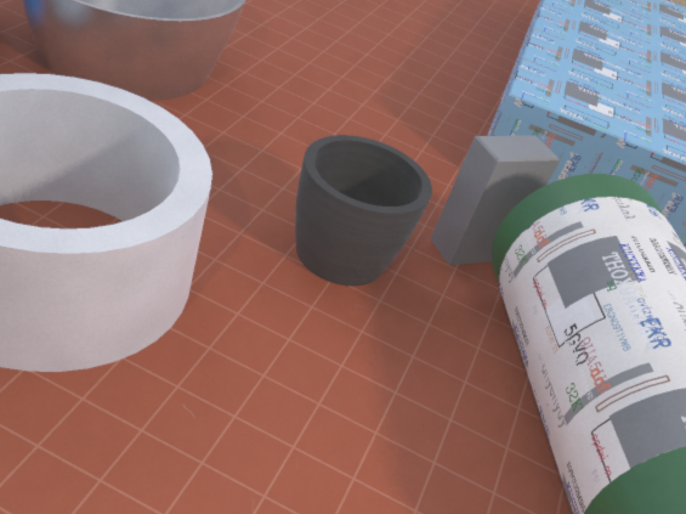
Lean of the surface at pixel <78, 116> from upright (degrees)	0
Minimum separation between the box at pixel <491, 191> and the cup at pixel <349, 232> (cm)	2.2
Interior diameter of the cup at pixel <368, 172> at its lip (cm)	4.2
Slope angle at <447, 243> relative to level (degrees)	90
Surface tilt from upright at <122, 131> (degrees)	0
